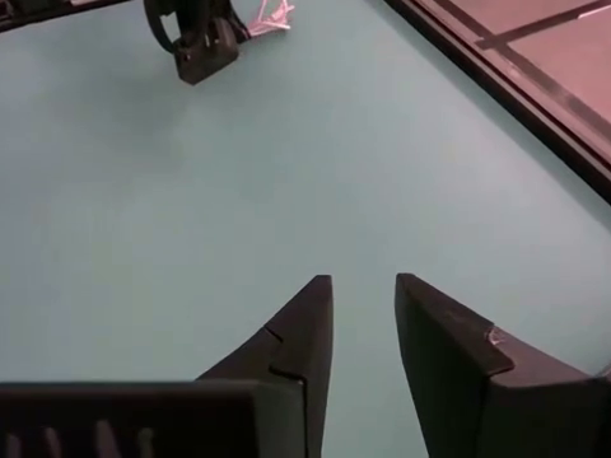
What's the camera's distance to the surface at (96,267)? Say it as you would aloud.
Two hundred ninety-seven millimetres
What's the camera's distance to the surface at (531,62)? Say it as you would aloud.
One thousand five hundred twenty-seven millimetres
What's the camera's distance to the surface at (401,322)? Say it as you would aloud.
Ninety-seven millimetres
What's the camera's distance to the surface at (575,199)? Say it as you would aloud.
Two hundred ninety-nine millimetres
